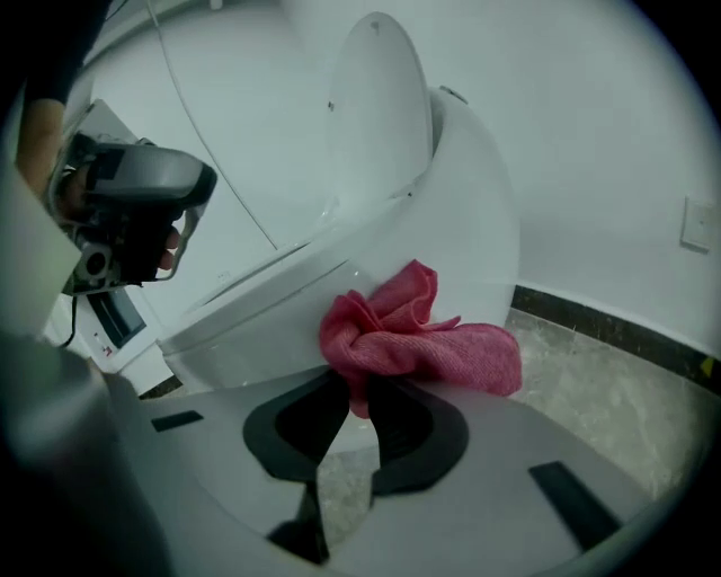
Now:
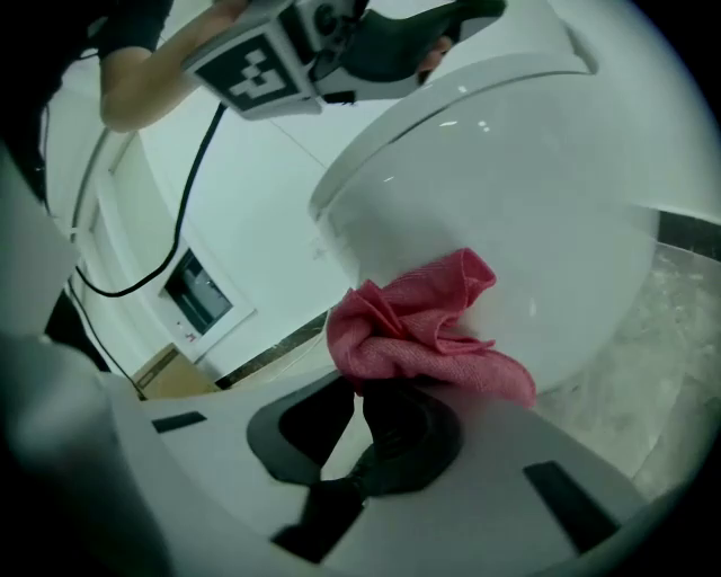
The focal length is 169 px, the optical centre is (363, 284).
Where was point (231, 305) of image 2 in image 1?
[144, 324]
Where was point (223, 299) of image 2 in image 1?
[138, 315]
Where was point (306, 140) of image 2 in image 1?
[230, 172]
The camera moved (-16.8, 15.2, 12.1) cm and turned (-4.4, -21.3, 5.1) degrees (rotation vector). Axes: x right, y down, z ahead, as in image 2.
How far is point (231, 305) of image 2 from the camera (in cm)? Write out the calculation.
In image 1: (144, 324)
Lens distortion: too large to triangulate
Depth by eye ~ 85.7 cm
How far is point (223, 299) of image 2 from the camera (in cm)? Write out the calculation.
In image 1: (138, 315)
Lens distortion: too large to triangulate
Depth by eye ~ 84.3 cm
